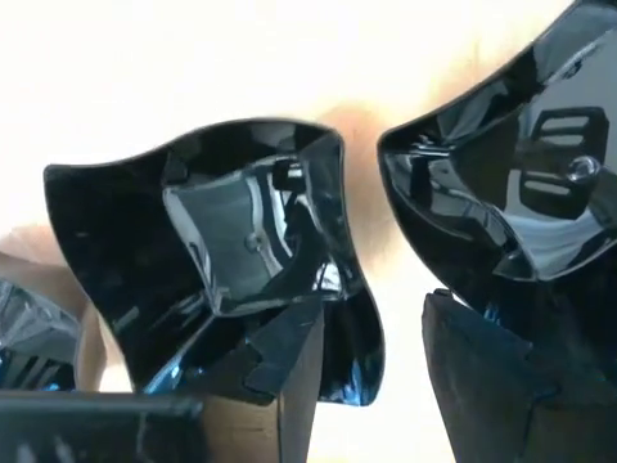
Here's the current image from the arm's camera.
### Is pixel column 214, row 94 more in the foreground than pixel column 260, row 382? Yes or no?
No

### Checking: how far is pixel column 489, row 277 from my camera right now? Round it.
5 inches

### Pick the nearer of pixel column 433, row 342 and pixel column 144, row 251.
Pixel column 433, row 342

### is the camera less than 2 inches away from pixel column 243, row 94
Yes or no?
No

